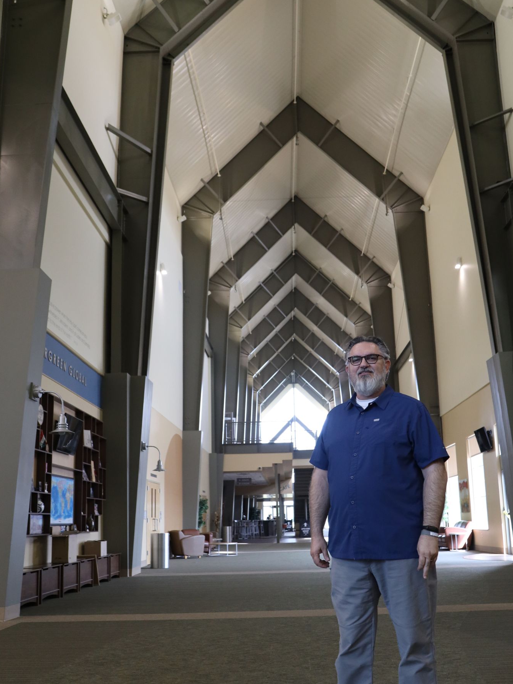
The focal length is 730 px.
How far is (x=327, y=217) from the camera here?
2421 centimetres

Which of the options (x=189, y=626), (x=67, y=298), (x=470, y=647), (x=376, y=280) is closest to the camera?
(x=470, y=647)

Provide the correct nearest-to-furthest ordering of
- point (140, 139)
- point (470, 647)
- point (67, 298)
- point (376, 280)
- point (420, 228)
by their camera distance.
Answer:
point (470, 647), point (67, 298), point (140, 139), point (420, 228), point (376, 280)

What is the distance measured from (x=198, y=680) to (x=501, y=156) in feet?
34.9

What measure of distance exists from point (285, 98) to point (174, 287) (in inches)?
228

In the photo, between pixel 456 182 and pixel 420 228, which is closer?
pixel 456 182

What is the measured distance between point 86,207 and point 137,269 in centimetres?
181

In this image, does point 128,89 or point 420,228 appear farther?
point 420,228

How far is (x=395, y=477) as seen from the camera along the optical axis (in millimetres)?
2672

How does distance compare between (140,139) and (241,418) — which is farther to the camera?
(241,418)

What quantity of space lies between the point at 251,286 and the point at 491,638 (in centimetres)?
2401

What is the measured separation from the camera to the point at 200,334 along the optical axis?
19998 mm

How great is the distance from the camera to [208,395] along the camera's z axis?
1001 inches

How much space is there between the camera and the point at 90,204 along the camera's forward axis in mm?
11423

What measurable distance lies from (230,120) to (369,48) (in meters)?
3.85

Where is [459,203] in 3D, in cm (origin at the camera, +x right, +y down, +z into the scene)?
(444, -304, 1577)

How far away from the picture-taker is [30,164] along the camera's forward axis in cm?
750

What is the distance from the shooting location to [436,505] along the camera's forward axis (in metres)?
2.60

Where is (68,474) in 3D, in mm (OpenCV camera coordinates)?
(-2607, 1841, 10236)

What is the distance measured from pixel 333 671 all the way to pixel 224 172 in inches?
661

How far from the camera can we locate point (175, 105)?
51.3 feet

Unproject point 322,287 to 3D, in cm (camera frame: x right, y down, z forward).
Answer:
(272, -227, 2994)

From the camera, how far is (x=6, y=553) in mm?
6640
